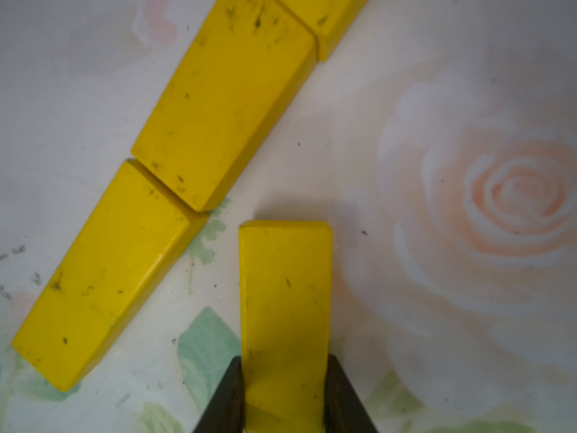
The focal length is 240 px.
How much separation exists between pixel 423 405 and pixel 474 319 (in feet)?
0.129

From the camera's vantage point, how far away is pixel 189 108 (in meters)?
0.079

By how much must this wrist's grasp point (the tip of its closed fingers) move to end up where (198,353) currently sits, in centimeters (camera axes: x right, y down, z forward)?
(-3.8, 0.2, 1.1)

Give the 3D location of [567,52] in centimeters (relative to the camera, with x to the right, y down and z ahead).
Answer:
(8.5, -4.7, 7.8)

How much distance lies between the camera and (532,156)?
83mm

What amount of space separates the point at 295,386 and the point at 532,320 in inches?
3.49

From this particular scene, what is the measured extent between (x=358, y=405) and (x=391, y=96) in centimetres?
9.0

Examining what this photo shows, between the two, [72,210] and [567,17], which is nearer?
[567,17]

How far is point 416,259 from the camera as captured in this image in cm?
9.0

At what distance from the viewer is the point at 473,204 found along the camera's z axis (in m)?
0.086

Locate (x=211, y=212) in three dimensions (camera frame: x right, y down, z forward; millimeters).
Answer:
(-31, -1, 96)

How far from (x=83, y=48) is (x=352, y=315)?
142 mm

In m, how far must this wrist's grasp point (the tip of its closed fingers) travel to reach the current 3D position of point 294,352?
0.014

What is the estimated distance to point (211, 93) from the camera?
0.078 m

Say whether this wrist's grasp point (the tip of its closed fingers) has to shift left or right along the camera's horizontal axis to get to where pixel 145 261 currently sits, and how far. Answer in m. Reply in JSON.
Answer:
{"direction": "left", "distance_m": 0.050}

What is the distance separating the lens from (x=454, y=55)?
8.1 centimetres

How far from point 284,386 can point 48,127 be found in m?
0.133

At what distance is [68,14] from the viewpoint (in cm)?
9.2

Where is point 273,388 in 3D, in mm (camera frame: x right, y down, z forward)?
(-5, 59, 87)

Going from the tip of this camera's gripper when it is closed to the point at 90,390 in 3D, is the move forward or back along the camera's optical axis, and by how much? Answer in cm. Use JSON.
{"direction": "forward", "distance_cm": 1.9}

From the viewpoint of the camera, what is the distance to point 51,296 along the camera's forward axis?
0.092 m

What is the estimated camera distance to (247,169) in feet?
0.302

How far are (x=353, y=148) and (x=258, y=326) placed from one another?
0.226 ft
